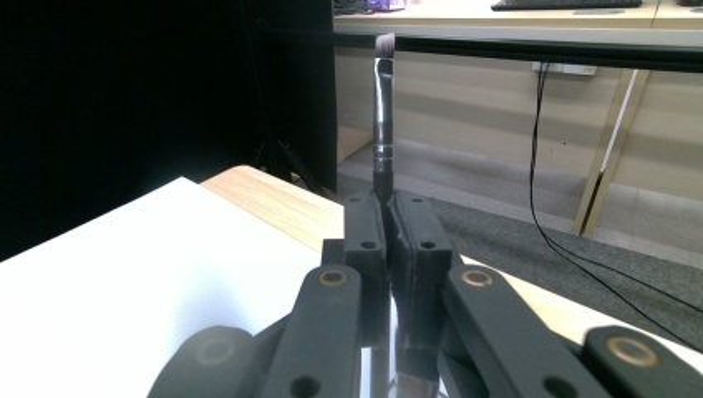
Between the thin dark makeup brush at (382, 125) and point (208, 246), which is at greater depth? point (208, 246)
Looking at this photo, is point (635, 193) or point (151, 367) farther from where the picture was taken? point (635, 193)
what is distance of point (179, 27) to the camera approx. 112.5cm
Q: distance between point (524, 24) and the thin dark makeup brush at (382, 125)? approx. 114.6cm
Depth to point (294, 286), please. approx. 33.8cm
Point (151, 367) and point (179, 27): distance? approx. 114.5cm
